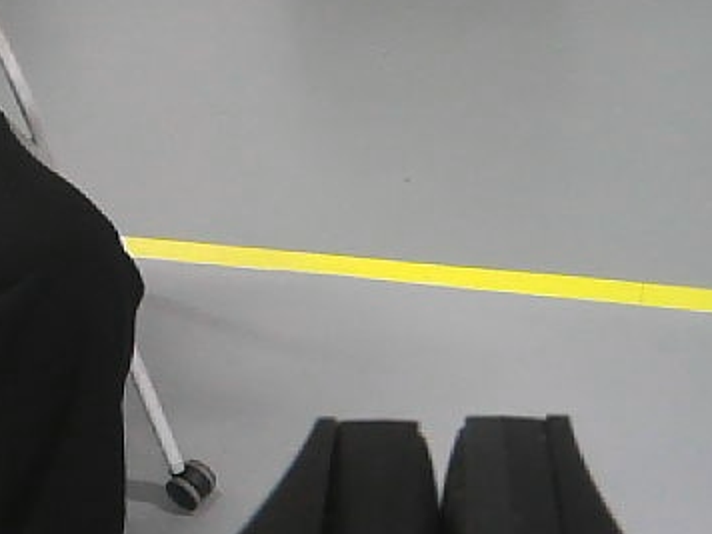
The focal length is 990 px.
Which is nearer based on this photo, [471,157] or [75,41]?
[471,157]

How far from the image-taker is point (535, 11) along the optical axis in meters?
2.39

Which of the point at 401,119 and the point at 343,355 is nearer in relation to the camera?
the point at 343,355

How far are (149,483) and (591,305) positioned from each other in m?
0.68

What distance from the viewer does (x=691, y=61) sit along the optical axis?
82.18 inches

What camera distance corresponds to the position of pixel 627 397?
1.32 m

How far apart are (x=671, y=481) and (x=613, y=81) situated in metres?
1.10

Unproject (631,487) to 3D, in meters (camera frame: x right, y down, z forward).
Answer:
(0.336, 0.269, 1.197)

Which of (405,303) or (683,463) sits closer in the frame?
(683,463)

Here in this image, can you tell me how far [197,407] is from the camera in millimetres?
1407

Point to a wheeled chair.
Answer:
(185, 489)

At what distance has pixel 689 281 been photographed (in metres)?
1.50

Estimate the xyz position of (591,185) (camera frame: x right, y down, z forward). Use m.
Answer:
(0.424, -0.148, 1.751)

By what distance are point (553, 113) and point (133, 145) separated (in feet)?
2.80

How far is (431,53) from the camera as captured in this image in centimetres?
226.2

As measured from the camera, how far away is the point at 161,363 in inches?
58.77

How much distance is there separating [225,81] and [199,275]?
2.420ft

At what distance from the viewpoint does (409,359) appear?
56.47 inches
